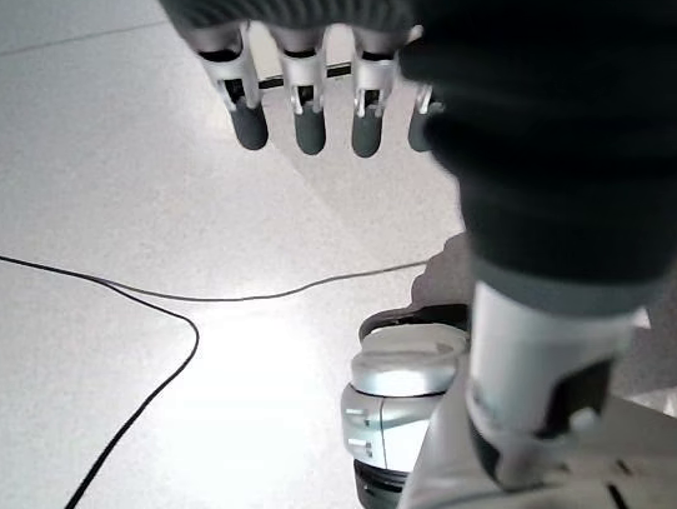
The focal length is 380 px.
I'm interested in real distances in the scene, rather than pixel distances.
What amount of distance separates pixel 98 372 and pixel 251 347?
9.56 inches

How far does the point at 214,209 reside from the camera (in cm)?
63.2

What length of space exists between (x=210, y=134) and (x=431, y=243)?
40.8 cm

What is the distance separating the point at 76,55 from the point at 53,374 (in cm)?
55.5

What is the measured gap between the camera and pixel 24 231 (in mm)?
651

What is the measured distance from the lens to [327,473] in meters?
0.530

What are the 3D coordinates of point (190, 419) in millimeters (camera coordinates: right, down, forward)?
(-221, 248, 561)

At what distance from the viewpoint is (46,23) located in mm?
744

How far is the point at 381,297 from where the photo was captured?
57.9 centimetres

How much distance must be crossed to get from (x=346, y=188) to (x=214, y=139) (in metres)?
0.240

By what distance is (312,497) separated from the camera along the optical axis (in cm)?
52.5

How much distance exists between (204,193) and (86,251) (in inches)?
8.41

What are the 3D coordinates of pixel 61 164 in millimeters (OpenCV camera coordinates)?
(-471, -151, 673)

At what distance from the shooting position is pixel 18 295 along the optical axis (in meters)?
0.627

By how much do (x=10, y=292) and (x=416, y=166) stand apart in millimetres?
688

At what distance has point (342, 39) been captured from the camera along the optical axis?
59.8cm

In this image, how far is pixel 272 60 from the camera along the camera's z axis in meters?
0.621

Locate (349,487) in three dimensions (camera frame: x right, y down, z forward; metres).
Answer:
(0.015, 0.329, 0.523)
